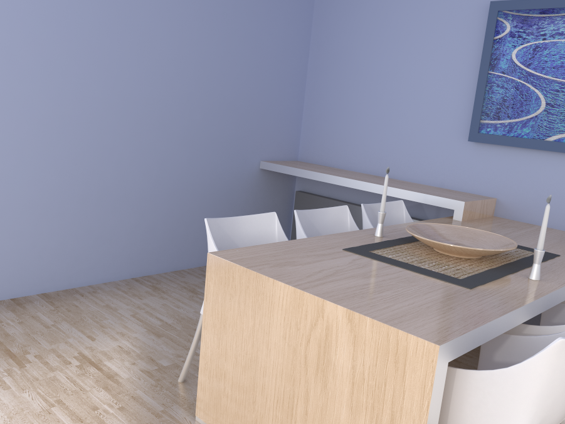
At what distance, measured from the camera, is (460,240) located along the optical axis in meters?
2.70

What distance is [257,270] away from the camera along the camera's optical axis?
1.99 m

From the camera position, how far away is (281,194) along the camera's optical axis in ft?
16.1

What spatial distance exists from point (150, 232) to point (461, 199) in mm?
2145

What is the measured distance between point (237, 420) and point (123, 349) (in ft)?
3.26

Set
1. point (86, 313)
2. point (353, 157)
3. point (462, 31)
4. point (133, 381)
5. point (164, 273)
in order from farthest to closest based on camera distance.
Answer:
point (353, 157) > point (164, 273) > point (462, 31) > point (86, 313) > point (133, 381)

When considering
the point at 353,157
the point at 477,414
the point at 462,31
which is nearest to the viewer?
the point at 477,414

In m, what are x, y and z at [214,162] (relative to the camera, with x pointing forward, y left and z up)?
(4.29, 0.52, 0.38)

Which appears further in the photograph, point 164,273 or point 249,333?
point 164,273

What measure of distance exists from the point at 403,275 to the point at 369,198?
2365 millimetres

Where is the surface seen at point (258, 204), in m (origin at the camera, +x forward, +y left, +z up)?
(4.71, 0.21, 0.07)

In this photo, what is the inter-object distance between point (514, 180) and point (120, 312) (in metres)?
2.63

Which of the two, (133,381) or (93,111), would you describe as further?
(93,111)

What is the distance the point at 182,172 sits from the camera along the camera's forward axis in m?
4.09

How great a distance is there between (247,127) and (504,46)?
1957 millimetres

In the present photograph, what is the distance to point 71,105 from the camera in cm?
340

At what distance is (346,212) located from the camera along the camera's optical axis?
10.3 ft

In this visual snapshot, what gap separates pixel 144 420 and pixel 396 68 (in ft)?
10.1

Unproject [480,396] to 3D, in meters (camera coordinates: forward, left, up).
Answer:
(1.58, -0.56, -0.52)

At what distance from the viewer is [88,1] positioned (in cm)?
335

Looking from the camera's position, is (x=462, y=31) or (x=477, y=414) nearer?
(x=477, y=414)

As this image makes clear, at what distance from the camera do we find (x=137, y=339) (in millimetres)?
2994

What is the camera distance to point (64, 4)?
10.7 ft
